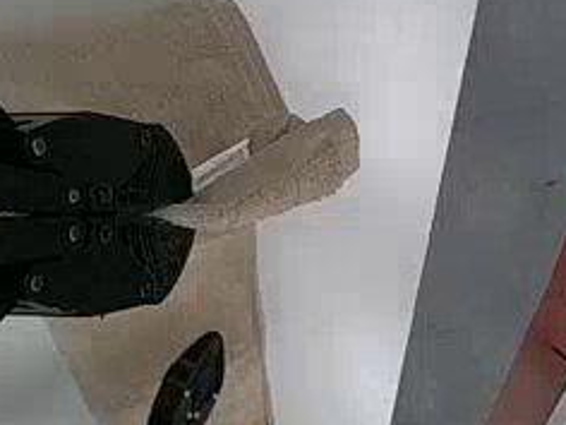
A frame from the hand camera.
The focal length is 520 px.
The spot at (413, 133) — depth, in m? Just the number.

0.49

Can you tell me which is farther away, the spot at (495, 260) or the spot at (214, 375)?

spot at (495, 260)

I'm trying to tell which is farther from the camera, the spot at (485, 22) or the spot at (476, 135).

spot at (476, 135)

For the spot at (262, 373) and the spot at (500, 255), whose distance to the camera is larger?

spot at (500, 255)

